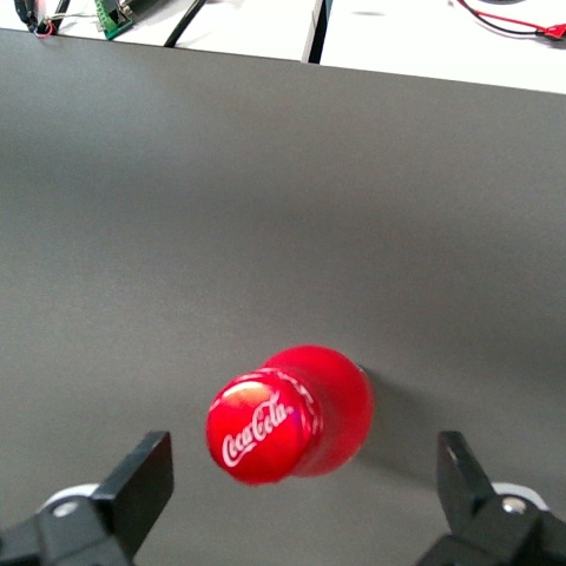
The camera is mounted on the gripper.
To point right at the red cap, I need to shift 0.01 m left and 0.03 m up.
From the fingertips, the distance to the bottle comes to 0.05 m.
